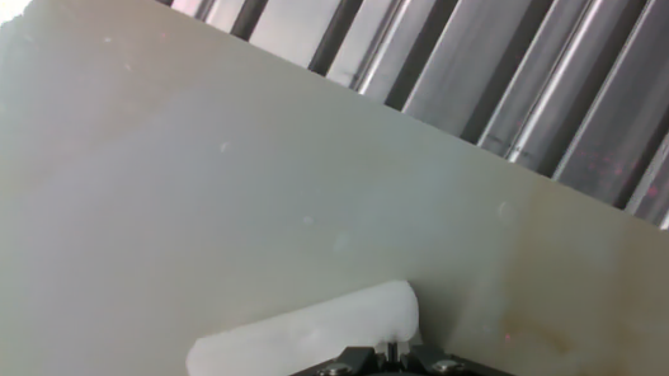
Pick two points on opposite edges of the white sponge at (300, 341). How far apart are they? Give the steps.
True span ≈ 11.0 cm
Edge pixels: (189, 375), (416, 307)
Span in pixels = √((416 - 189)² + (375 - 307)²) = 237 px
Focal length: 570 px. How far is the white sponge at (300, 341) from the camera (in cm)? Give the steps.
Distance from the camera = focal length · true span / span in pixels = 570 · 11.0 / 237 = 26.5 cm
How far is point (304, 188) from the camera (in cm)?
27.5
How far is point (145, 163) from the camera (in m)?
0.276
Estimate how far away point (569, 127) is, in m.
0.273
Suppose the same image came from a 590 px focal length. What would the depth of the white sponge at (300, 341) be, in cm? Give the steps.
Distance from the camera = focal length · true span / span in pixels = 590 · 11.0 / 237 = 27.4 cm
